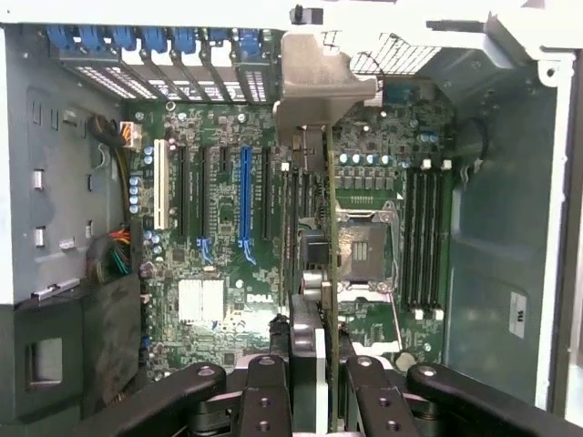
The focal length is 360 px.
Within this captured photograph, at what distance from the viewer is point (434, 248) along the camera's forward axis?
361mm

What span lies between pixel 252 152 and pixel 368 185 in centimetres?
11.8

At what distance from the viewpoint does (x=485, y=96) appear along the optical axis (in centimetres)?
27.5

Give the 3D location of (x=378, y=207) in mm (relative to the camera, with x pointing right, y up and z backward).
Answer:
(88, 16, -359)

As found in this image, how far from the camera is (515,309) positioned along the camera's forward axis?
0.25 metres

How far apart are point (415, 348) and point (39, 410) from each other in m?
0.32

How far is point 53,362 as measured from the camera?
9.26 inches

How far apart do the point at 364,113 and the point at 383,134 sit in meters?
0.03

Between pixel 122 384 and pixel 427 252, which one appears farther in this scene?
pixel 427 252

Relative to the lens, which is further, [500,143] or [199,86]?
[199,86]

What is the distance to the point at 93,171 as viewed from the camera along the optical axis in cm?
30.2

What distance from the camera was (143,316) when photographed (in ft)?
1.19

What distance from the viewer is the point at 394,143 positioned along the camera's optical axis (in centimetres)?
35.6

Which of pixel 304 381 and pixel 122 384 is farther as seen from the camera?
pixel 122 384

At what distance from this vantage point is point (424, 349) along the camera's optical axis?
0.37m

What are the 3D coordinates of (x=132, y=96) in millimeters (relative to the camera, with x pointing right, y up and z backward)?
(-145, 116, -326)

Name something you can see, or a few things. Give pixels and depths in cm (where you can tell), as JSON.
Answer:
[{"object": "gpu", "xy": [309, 273]}, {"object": "CPU socket", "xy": [365, 241], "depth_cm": 36.0}]

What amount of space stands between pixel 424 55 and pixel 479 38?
0.06 m
